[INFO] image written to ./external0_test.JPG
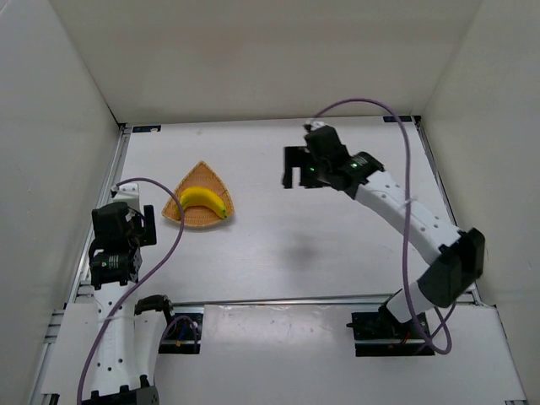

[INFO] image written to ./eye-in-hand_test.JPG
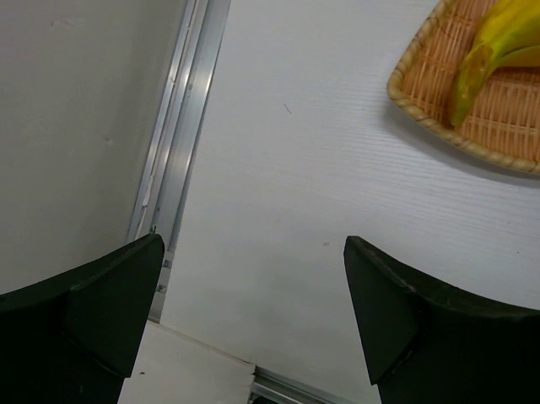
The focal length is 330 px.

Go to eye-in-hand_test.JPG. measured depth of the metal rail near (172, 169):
38.4 centimetres.
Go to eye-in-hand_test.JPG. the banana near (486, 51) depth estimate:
21.3 centimetres.
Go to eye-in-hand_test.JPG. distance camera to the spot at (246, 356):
33.0 centimetres.
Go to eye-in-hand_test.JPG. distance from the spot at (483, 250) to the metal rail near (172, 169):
31.9 centimetres.
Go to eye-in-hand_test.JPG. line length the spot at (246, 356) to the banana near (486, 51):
32.1 centimetres.
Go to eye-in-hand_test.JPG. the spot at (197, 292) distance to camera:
34.9 centimetres.
